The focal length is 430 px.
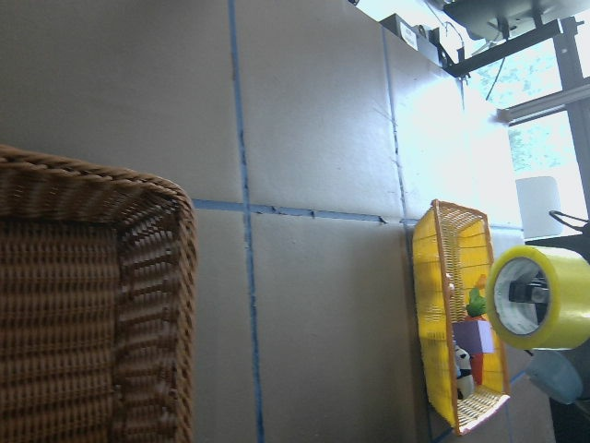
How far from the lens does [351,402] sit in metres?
0.644

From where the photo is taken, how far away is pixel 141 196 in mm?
364

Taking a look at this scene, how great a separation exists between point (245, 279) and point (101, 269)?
7.17 inches

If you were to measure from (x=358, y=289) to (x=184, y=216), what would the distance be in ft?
1.347

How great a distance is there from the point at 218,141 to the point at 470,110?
1.037m

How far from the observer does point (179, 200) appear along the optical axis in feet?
1.233

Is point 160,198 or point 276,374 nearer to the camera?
point 160,198

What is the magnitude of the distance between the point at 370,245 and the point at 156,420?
49.5 cm

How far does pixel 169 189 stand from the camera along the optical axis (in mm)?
369

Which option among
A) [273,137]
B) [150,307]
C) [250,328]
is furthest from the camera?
[273,137]

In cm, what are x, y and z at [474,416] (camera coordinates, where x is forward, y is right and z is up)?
(74.4, 31.1, -33.5)

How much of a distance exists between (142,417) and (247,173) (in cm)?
31.1

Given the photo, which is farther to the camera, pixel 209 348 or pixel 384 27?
pixel 384 27

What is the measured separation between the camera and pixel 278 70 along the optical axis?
65.0 cm

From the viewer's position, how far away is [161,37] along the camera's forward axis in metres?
0.487

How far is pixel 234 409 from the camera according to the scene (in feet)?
1.575

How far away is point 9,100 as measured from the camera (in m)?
0.353

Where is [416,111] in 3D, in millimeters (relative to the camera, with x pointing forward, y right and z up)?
(1027, 289, 270)

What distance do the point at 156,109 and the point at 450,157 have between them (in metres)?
0.884

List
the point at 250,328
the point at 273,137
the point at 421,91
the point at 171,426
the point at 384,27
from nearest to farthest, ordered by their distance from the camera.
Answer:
1. the point at 171,426
2. the point at 250,328
3. the point at 273,137
4. the point at 384,27
5. the point at 421,91

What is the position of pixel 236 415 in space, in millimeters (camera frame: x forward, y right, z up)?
(480, -66, -215)

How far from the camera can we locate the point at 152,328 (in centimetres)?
37.2
